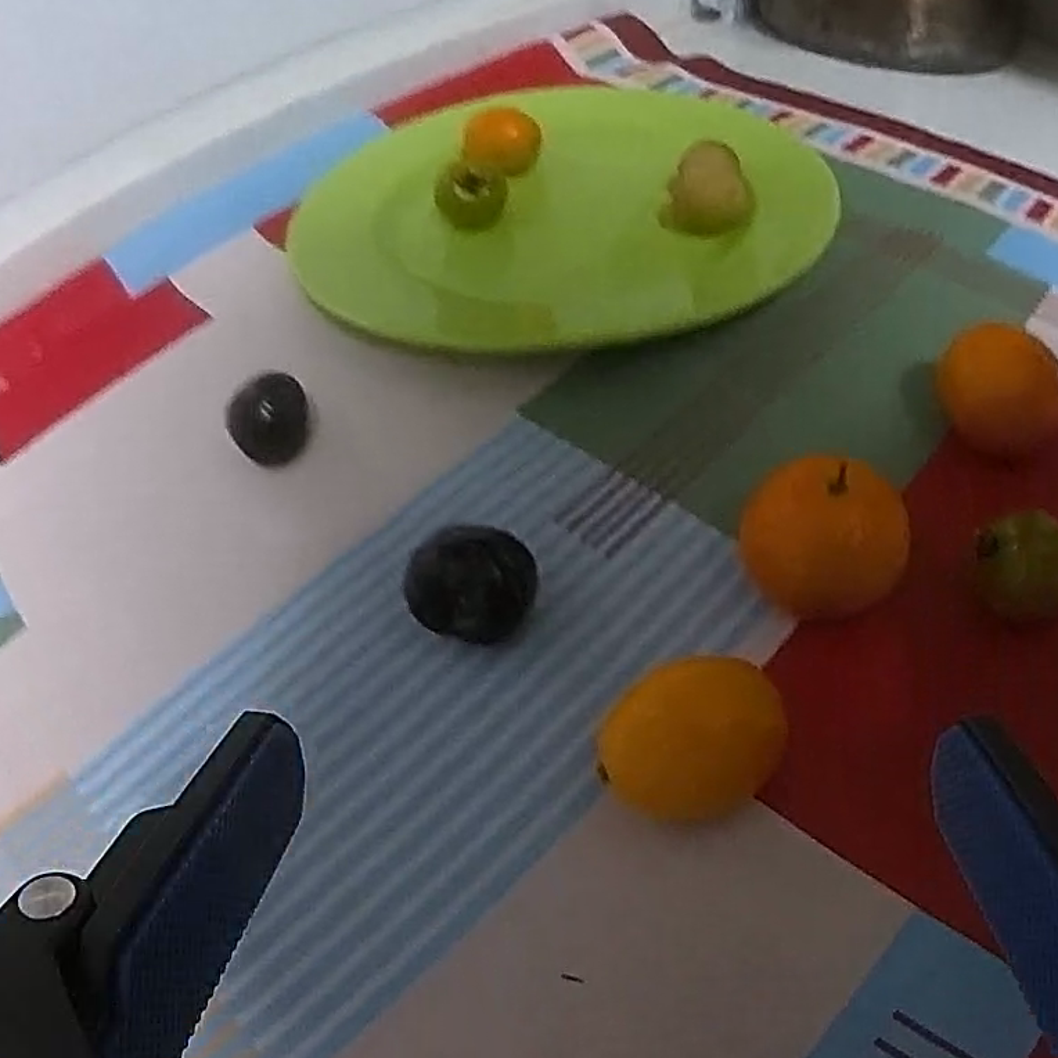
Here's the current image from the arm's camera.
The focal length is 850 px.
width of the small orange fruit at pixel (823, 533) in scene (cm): 4
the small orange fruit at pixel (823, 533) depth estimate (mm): 183
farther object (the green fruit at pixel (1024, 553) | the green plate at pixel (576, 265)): green plate
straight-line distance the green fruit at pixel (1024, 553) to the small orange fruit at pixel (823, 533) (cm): 5
